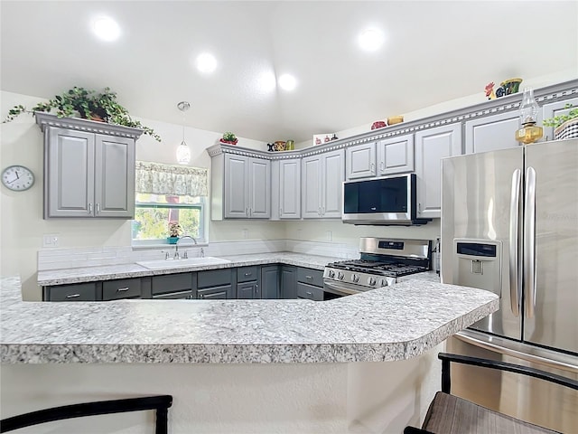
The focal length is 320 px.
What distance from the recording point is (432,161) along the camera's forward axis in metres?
2.90

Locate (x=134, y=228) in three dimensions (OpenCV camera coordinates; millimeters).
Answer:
(-1782, 130, 3654)

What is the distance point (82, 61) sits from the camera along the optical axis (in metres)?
2.93

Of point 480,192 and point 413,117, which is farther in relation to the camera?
point 413,117

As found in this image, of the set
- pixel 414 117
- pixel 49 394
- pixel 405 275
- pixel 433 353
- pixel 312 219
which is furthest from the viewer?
pixel 312 219

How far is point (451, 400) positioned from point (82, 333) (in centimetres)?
121

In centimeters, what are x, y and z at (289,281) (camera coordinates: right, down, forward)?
(1, 80, 395)

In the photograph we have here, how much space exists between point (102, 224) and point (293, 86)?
8.67 ft

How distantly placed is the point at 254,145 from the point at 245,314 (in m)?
3.98

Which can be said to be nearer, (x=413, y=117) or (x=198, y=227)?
(x=413, y=117)

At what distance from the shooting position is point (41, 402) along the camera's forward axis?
84 centimetres

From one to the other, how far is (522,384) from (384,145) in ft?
7.49

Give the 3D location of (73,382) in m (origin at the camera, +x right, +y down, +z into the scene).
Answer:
(-0.58, 0.44, 0.85)

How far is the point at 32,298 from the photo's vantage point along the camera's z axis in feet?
9.82

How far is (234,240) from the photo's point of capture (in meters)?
4.41

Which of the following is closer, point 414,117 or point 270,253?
point 414,117

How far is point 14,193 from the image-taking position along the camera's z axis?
9.57 ft

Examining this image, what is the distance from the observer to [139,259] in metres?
3.60

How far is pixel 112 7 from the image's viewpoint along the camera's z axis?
2.64 meters

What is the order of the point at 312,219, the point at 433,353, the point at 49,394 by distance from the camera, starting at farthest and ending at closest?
the point at 312,219
the point at 433,353
the point at 49,394

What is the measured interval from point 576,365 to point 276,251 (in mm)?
3622

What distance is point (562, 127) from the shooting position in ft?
6.20

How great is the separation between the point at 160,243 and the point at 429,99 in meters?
3.40
